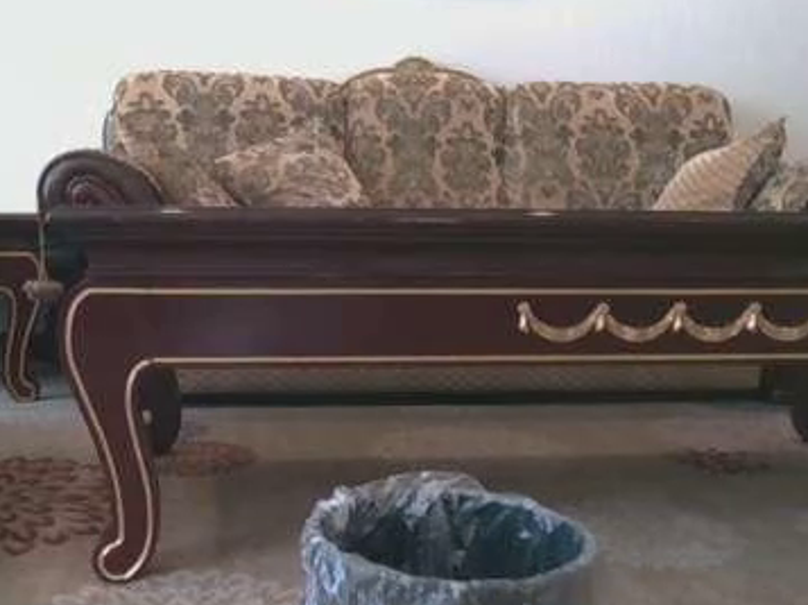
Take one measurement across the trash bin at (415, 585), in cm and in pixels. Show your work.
True size ~ 19.9 cm
Endpoints: (307, 582), (590, 590)
Apparent size = sqrt((590 - 307)**2 + (590 - 582)**2) = 283 px
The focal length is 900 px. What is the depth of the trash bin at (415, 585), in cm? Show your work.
Depth = focal length * true size / apparent size = 900 * 19.9 / 283 = 63.3 cm
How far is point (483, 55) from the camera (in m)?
3.11
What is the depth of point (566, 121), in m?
2.87
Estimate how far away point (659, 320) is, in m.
1.22
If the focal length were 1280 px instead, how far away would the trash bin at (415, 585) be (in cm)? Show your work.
Depth = focal length * true size / apparent size = 1280 * 19.9 / 283 = 90.0 cm
